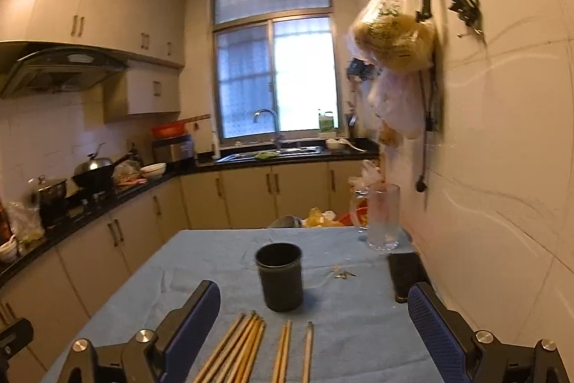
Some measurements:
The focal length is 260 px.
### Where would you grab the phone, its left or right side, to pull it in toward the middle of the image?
left

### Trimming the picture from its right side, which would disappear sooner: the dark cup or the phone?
the phone

